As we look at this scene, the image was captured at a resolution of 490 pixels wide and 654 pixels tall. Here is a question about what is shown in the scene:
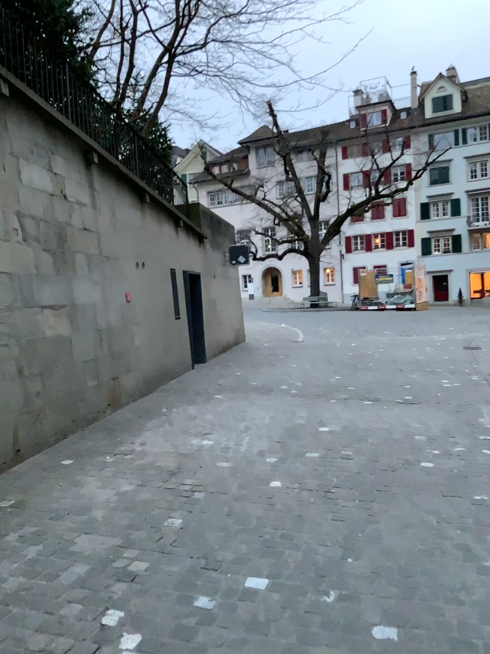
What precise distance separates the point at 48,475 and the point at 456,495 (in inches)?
115

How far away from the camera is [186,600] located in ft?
7.81

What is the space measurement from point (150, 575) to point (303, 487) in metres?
1.43

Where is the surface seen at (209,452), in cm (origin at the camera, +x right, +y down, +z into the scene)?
(-29, 112, 462)

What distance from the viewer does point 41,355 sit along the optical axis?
498cm

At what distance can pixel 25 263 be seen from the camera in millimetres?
4906

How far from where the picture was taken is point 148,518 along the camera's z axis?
3.27 meters

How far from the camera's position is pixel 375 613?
2266 mm

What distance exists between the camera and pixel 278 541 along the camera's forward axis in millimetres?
2936

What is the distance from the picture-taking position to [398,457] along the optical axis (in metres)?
4.37

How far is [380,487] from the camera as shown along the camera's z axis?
3.71 meters

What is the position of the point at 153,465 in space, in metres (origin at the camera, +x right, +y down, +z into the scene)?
(-0.71, 1.14, 4.28)

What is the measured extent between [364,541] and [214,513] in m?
0.93

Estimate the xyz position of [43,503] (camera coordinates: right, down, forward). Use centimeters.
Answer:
(-131, 120, 357)

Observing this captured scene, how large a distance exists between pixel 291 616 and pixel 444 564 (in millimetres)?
874

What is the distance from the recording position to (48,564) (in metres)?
2.74
